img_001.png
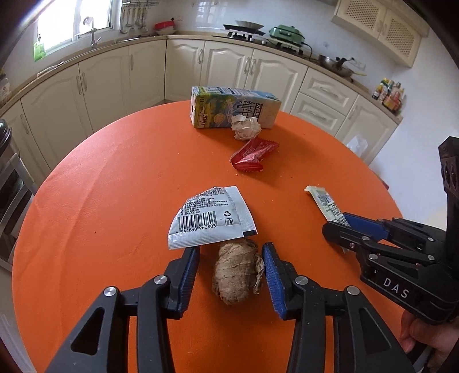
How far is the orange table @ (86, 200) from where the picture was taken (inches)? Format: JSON {"answer_in": 6.2}
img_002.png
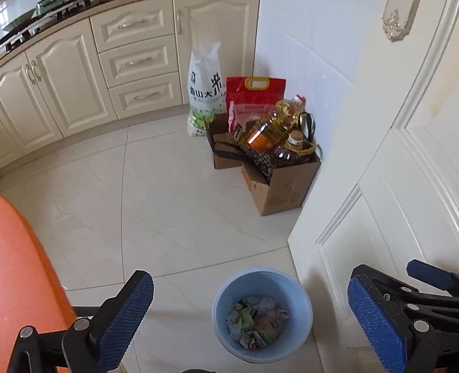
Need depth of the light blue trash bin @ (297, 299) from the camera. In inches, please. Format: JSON {"answer_in": 22.6}
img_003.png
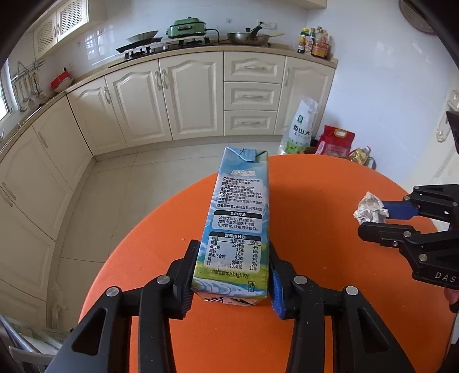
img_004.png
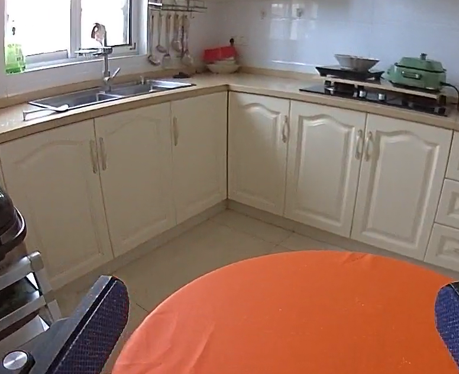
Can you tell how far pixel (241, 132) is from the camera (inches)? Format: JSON {"answer_in": 87.0}
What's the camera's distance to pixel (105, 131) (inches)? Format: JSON {"answer_in": 63.4}
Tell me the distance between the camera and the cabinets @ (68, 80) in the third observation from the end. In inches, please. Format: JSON {"answer_in": 40.8}
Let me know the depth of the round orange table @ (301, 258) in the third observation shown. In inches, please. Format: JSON {"answer_in": 6.6}
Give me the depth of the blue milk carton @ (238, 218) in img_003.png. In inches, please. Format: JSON {"answer_in": 4.4}
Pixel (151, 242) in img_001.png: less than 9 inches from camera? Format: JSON {"answer": true}
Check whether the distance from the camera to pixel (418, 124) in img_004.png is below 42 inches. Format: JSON {"answer": false}
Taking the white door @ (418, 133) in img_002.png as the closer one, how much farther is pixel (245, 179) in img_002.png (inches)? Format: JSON {"answer_in": 34.4}
